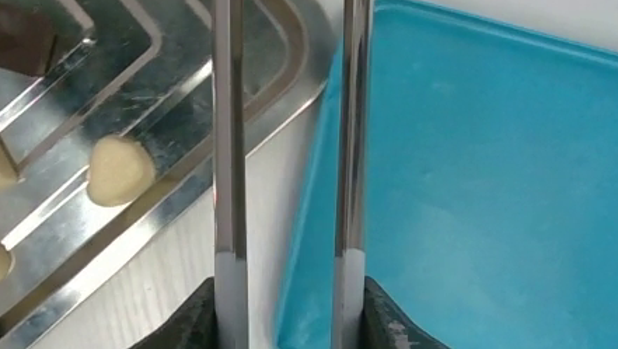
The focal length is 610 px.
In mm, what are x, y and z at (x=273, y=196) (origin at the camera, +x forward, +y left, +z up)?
(289, 17, -11)

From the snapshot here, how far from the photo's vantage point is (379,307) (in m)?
0.12

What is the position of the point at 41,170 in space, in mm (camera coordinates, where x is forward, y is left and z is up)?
(279, 125, 2)

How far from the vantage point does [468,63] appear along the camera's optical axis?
295mm

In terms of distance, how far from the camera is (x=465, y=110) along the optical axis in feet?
0.97

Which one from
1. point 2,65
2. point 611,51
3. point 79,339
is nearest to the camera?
point 2,65

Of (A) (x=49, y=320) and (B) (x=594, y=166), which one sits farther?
(B) (x=594, y=166)

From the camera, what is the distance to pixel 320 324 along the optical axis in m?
0.29

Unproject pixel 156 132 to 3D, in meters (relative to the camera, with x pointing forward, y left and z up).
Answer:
(0.284, 0.072, 0.019)

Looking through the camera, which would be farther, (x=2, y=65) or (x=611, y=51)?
(x=611, y=51)

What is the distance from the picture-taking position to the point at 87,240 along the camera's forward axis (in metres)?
0.28

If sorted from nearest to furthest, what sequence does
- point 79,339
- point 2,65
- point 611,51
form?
point 2,65
point 79,339
point 611,51

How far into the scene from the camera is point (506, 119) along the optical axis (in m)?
0.30

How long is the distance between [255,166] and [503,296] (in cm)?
13.6

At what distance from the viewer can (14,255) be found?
0.911 ft

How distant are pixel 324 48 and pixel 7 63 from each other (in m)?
0.14

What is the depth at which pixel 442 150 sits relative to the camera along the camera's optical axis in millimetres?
293

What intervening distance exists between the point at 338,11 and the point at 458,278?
140 mm

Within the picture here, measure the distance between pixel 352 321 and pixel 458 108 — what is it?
0.20 meters

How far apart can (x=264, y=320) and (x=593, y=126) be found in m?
0.19

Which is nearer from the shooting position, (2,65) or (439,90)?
(2,65)

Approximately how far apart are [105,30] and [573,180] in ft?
0.77

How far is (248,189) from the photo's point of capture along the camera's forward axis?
0.29 meters
